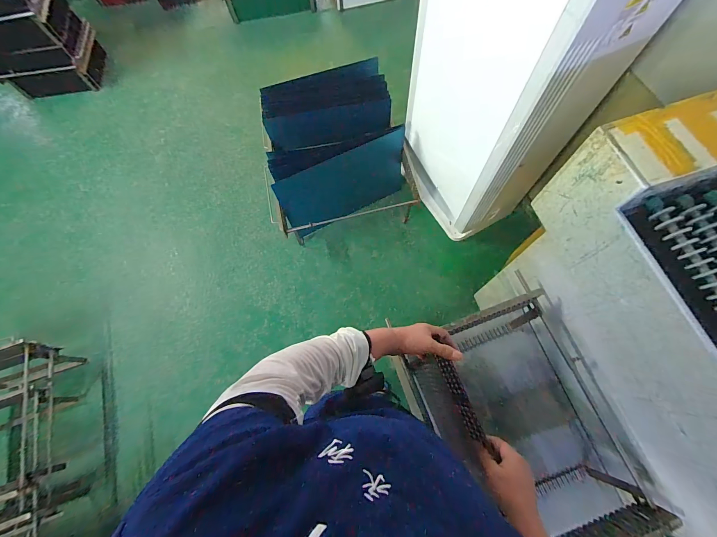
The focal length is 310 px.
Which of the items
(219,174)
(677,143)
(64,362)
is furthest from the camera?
(219,174)

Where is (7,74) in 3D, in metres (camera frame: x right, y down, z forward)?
(-1.973, -1.092, 1.743)

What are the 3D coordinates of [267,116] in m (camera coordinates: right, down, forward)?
(-0.447, -0.752, 1.528)

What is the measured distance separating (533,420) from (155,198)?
6.720ft

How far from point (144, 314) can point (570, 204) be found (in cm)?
188.8

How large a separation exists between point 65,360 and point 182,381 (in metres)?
0.518

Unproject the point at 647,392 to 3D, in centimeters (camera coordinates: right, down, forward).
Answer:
(60.0, 25.8, 64.6)

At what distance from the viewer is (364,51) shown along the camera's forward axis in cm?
200.1

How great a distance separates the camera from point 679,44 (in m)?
0.925

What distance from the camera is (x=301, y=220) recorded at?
1607 mm

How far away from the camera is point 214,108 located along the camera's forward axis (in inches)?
77.77

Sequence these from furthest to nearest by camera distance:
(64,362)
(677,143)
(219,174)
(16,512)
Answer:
1. (219,174)
2. (64,362)
3. (16,512)
4. (677,143)

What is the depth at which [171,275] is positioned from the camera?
66.47 inches

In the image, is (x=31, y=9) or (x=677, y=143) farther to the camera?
(x=31, y=9)

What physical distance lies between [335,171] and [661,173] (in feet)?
4.296

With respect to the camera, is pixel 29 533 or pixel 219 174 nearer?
pixel 29 533

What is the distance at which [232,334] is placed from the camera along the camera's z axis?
5.088 feet

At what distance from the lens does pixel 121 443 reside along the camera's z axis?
4.677 feet

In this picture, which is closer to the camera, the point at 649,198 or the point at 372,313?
the point at 649,198

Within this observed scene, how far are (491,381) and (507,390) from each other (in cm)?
5.2

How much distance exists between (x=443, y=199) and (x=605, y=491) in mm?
1232

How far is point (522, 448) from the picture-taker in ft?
2.979

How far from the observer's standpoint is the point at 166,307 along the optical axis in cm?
163.3
